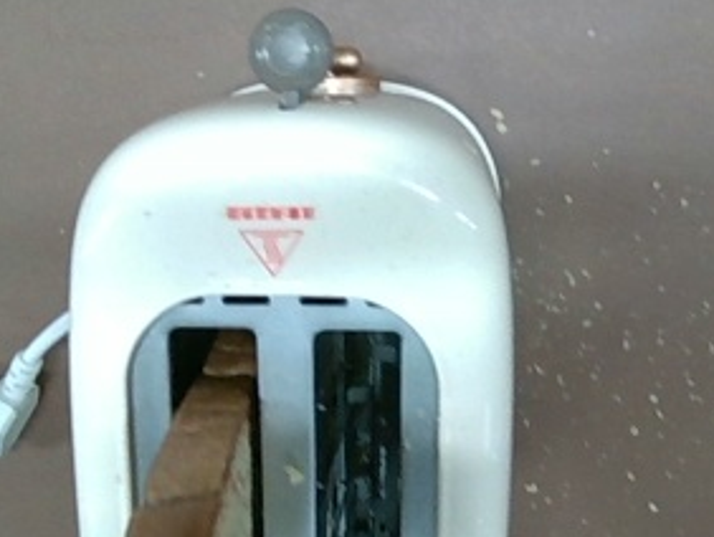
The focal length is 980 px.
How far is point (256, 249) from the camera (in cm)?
27.0
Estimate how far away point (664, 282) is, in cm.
43.8
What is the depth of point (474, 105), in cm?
42.2
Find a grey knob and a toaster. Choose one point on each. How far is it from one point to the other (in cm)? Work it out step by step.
Grey knob: at (292, 46), depth ≈ 27.7 cm
Toaster: at (310, 211), depth ≈ 26.7 cm
Gap in the image plane ≈ 4.7 cm
Depth gap = 27.7 − 26.7 = 1.0 cm
Straight-line distance = √(gap in the image plane² + depth gap²) = √(4.7² + 1.0²) = 4.8 cm
